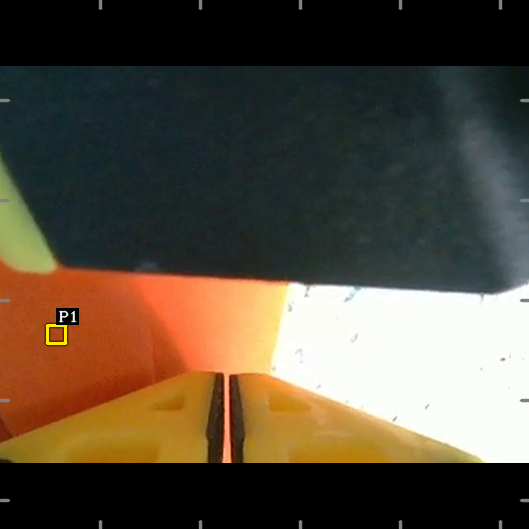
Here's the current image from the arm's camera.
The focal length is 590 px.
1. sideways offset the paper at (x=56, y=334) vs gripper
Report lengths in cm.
Best guess: 2.5 cm to the left.
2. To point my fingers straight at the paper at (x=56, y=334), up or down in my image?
I'd say up.
